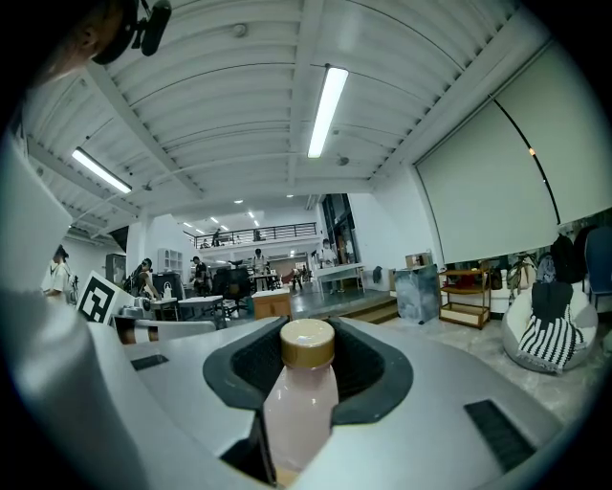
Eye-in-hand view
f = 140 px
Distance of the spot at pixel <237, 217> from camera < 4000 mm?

nope

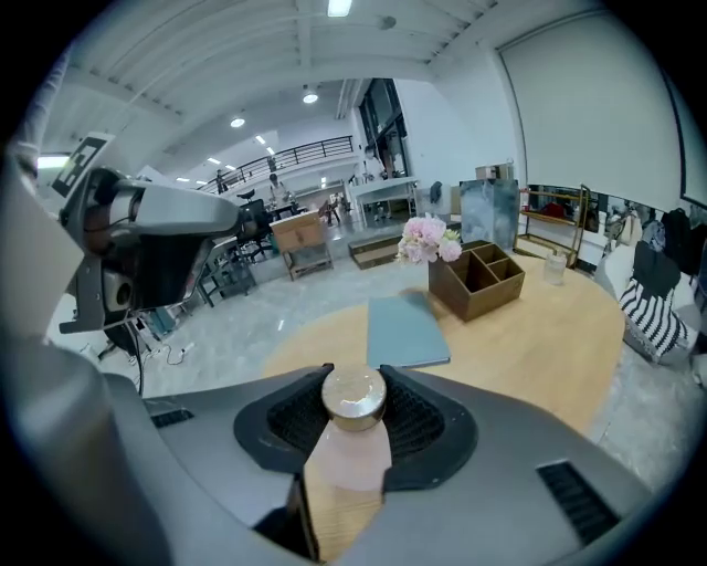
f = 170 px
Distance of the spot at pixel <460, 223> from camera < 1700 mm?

nope

